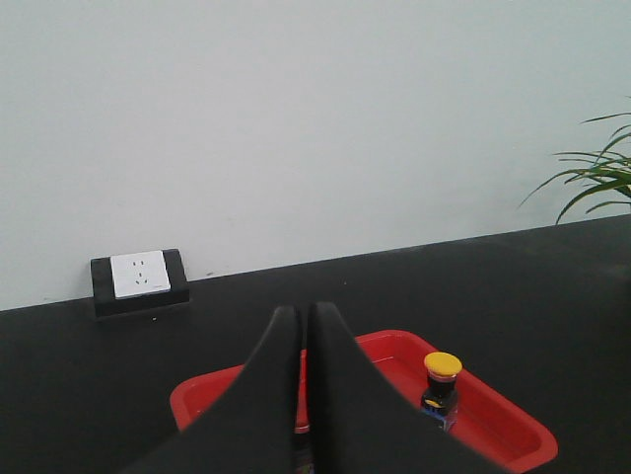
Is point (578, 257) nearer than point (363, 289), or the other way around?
point (363, 289)

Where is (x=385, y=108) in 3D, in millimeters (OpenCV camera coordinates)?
(163, -223, 1007)

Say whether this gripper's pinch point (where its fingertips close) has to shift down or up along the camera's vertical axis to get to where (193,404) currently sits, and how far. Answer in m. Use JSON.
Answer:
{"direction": "down", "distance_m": 0.180}

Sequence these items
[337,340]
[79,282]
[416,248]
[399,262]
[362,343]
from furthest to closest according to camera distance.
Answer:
[416,248]
[399,262]
[79,282]
[362,343]
[337,340]

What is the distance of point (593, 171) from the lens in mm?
1004

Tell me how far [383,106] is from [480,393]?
62.2 centimetres

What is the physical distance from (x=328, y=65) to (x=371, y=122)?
15.0cm

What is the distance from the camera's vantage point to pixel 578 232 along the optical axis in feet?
4.142

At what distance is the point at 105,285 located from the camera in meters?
0.796

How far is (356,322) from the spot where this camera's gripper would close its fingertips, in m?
0.672

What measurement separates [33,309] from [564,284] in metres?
0.949

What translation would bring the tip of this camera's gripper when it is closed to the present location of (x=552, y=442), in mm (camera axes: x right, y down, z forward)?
(236, 188, 351)

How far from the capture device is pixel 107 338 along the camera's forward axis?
2.348ft

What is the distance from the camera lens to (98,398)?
1.904ft

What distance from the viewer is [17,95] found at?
0.735 meters

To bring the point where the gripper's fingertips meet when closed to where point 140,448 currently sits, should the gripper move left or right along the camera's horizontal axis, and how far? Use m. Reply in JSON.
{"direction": "left", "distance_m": 0.169}

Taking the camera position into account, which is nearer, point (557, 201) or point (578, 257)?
point (578, 257)

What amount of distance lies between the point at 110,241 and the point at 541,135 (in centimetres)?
102.2

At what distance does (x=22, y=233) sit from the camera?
78.6 cm

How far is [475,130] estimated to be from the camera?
1.122 meters

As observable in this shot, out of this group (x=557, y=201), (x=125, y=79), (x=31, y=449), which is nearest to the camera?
(x=31, y=449)

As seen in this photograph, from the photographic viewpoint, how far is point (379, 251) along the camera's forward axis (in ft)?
3.605

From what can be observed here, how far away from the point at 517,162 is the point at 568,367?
0.666m

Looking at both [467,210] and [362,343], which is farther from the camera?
[467,210]

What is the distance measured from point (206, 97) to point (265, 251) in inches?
12.58

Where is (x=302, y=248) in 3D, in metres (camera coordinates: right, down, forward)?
(-0.008, 0.067, 1.012)

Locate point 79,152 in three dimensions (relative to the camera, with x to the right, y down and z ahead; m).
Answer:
(-0.366, -0.102, 0.791)
